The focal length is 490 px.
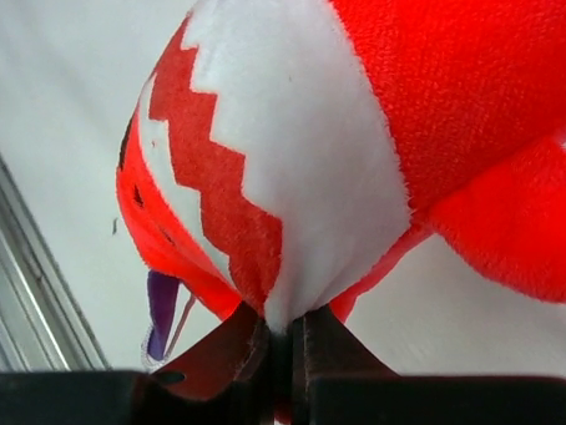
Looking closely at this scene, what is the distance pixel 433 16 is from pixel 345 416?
75 mm

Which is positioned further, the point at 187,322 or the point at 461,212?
the point at 187,322

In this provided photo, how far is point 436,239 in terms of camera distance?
28.3 cm

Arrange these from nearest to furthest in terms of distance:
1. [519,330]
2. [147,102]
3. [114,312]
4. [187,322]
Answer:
[147,102] < [519,330] < [187,322] < [114,312]

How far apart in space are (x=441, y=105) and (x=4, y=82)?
48.2 cm

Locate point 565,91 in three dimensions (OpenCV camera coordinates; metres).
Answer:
(0.050, -0.021, 0.085)

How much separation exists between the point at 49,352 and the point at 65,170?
15.6cm

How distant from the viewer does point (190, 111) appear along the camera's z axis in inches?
3.94

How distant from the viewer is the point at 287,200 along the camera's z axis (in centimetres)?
9.7

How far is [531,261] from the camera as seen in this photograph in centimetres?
8.9

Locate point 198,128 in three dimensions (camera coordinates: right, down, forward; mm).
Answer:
(-17, -17, 99)

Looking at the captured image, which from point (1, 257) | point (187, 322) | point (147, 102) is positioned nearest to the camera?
point (147, 102)

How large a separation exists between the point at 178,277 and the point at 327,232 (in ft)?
0.18

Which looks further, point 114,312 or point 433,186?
point 114,312

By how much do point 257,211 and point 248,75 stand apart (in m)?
0.03

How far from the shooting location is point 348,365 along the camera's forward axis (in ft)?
0.26

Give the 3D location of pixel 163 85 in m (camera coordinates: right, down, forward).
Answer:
(-0.025, -0.027, 0.107)

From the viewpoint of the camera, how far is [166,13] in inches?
15.00

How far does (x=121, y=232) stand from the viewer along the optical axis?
39.2cm

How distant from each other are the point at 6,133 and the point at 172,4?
0.21 meters

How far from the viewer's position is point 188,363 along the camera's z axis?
81mm

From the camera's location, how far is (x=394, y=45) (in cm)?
8.8

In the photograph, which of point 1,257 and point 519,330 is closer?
point 519,330
